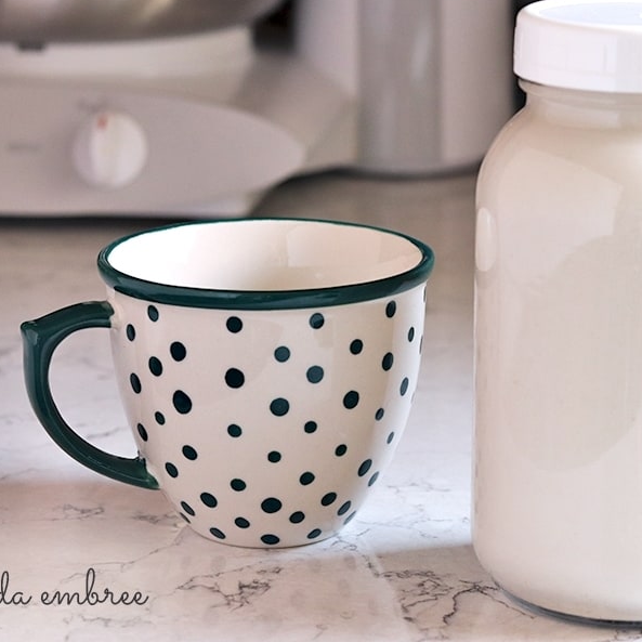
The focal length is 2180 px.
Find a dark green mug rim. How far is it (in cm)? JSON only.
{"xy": [265, 296], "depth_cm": 68.4}
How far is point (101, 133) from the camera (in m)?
1.095
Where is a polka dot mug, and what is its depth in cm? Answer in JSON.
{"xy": [252, 368], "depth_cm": 69.2}
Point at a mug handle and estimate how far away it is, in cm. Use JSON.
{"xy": [47, 405], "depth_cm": 73.1}
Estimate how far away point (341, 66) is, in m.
1.246
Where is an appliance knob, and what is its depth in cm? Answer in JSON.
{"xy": [109, 149], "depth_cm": 109.6}
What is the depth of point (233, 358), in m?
0.691
